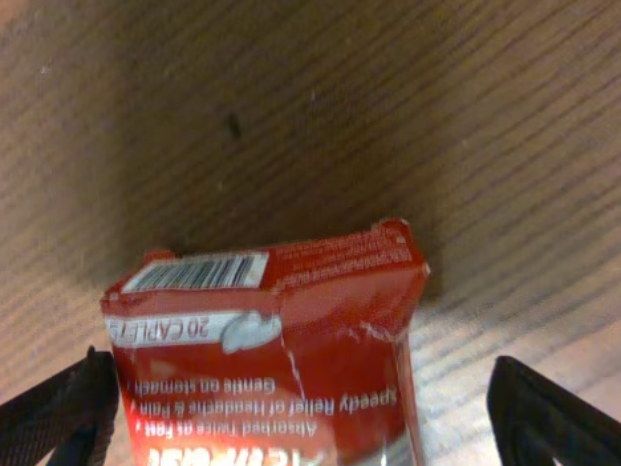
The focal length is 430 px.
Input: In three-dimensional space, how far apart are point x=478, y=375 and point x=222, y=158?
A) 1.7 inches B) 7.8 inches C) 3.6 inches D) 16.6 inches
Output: C) 3.6 inches
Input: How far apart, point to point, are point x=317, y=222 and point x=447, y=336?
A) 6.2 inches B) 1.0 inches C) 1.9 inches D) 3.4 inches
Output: C) 1.9 inches
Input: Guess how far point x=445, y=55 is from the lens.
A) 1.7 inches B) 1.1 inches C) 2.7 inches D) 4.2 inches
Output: D) 4.2 inches
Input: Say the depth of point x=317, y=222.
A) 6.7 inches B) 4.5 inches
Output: B) 4.5 inches
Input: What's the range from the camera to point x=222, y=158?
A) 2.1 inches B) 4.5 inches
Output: B) 4.5 inches
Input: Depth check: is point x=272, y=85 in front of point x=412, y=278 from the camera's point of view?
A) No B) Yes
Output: A) No
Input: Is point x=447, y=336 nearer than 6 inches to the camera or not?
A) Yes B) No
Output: A) Yes
